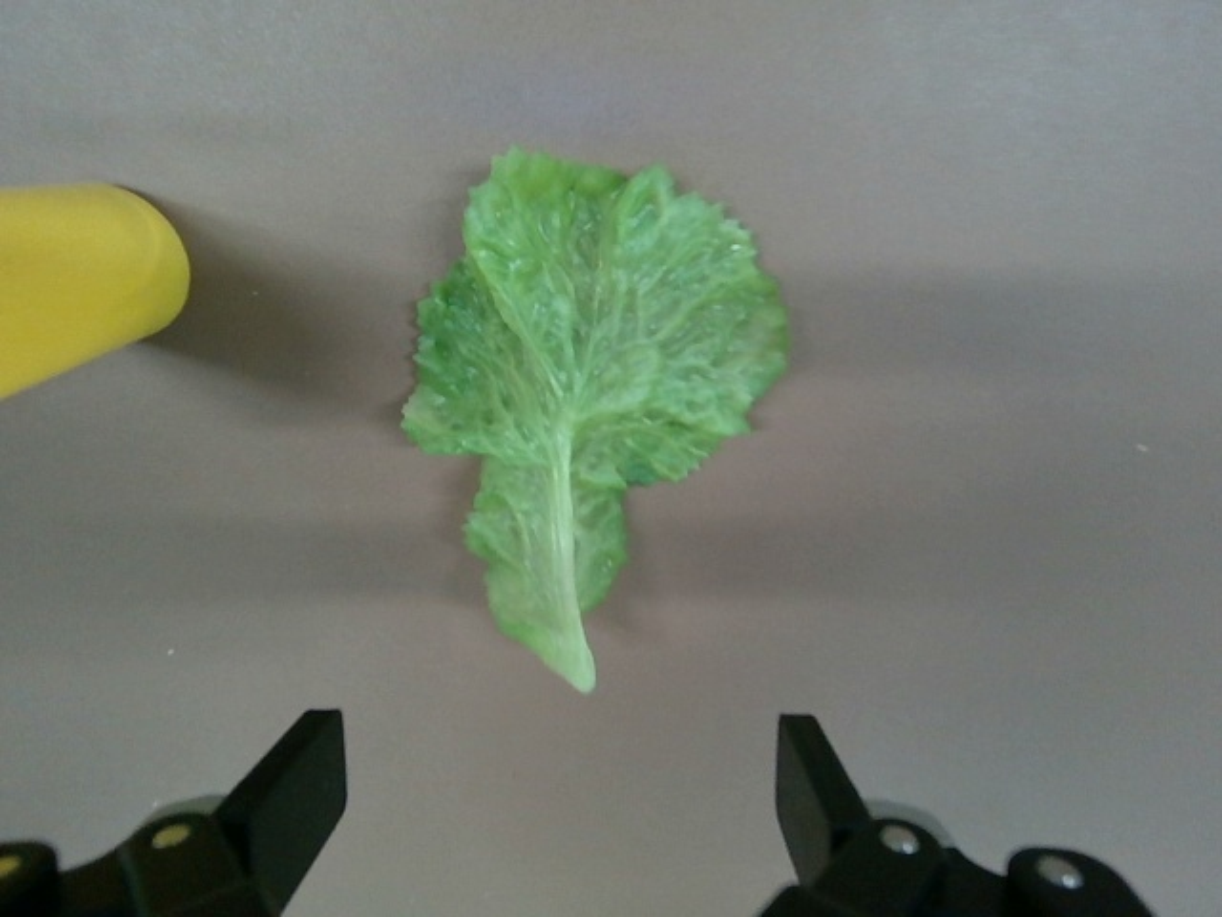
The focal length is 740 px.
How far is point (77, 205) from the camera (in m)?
0.197
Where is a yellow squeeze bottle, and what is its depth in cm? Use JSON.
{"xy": [96, 272], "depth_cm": 19.0}
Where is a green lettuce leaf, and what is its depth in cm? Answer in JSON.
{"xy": [604, 335], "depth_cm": 23.6}
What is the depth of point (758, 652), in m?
0.302
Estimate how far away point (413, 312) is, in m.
0.244
